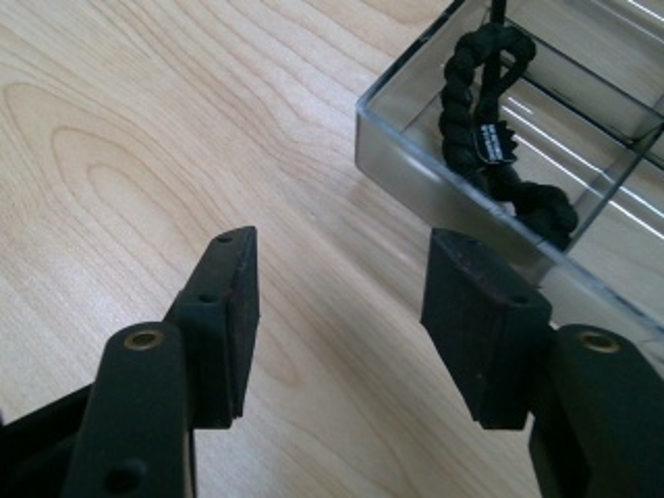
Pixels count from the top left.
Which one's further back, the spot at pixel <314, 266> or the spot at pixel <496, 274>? the spot at pixel <314, 266>
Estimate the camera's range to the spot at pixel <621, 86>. approximately 6 inches
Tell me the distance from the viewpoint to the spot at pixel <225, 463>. approximately 5 inches
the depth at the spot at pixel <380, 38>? approximately 7 inches
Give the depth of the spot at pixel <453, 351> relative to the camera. approximately 3 inches
